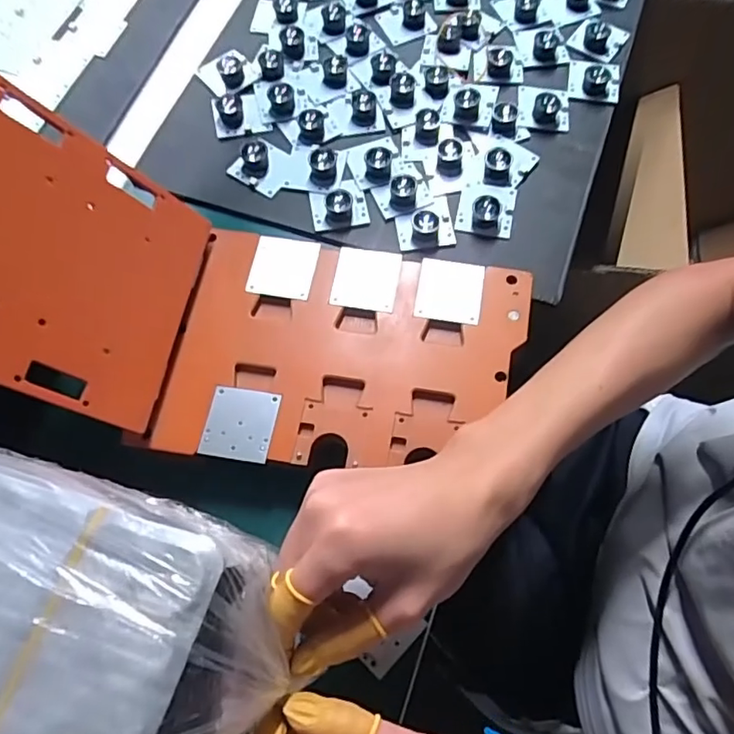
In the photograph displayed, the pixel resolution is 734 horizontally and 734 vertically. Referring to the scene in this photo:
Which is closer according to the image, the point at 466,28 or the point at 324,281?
the point at 324,281

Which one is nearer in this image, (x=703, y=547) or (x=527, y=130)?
(x=703, y=547)

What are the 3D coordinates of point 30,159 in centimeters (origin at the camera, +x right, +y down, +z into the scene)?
(-18.7, -11.4, 33.7)

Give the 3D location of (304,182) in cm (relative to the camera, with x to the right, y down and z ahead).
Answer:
(-5.0, -14.9, 48.0)

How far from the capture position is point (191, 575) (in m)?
0.201

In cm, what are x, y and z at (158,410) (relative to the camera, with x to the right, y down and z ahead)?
(-13.3, 2.9, 37.2)

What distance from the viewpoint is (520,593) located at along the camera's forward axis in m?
0.482

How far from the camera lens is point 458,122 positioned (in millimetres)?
493

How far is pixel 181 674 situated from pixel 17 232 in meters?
0.257

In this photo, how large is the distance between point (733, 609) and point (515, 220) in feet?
1.046

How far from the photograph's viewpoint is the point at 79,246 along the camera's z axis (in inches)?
13.78

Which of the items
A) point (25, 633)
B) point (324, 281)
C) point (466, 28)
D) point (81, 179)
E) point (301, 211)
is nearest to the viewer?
point (25, 633)

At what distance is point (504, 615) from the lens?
1.572 ft

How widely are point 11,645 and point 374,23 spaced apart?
0.559 m

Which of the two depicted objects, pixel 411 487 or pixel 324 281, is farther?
pixel 324 281

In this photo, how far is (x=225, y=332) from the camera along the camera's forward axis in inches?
15.60

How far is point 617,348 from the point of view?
0.337 m

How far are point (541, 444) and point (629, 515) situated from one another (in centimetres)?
24.3

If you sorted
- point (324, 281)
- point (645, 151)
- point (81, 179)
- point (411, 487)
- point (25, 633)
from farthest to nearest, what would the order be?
point (645, 151) → point (324, 281) → point (81, 179) → point (411, 487) → point (25, 633)

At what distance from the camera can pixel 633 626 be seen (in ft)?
1.399

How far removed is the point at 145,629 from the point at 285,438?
18.1 centimetres

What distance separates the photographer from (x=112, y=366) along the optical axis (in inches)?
13.81

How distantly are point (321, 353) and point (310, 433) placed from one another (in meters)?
0.056
